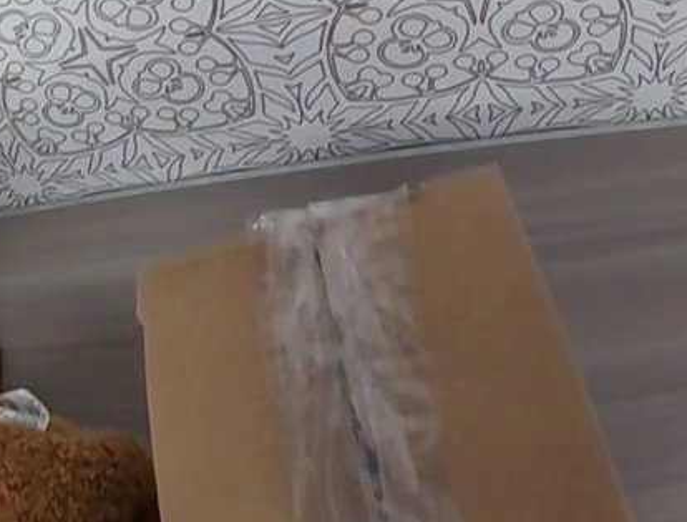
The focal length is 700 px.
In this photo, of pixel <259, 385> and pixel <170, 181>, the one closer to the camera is pixel <259, 385>.
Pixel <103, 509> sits 27.0 cm from the camera.
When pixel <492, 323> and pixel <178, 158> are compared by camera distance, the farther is pixel <178, 158>.
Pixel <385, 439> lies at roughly 19.3 cm from the camera.
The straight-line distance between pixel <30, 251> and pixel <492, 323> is 40.2 cm.
